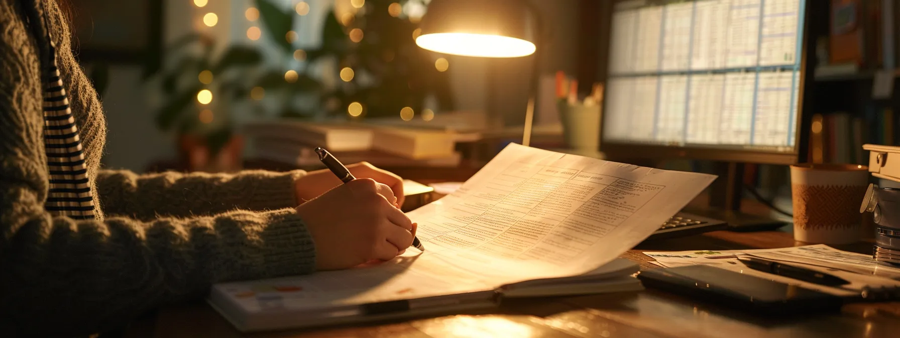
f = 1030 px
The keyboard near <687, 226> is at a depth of 1.672 m.
